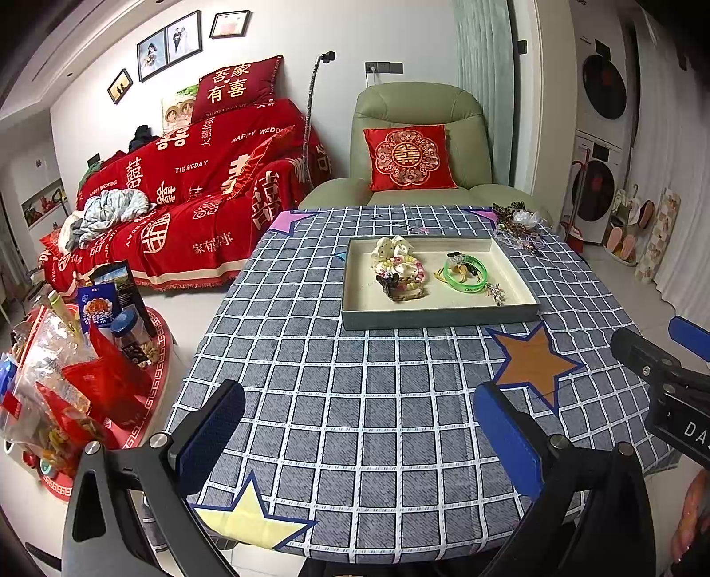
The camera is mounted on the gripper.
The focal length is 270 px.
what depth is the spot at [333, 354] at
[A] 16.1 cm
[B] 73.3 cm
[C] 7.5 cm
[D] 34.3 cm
D
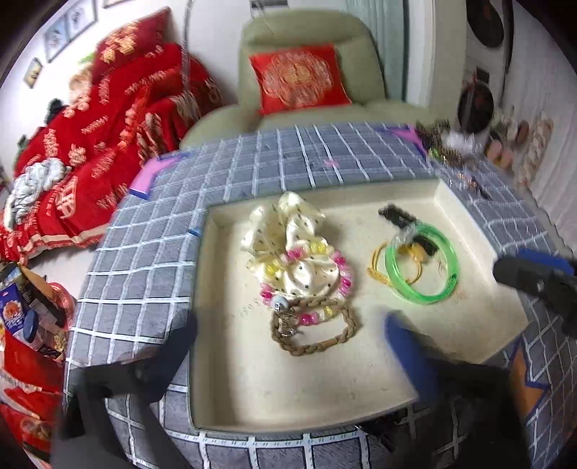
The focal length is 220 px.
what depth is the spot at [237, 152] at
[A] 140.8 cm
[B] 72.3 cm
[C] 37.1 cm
C
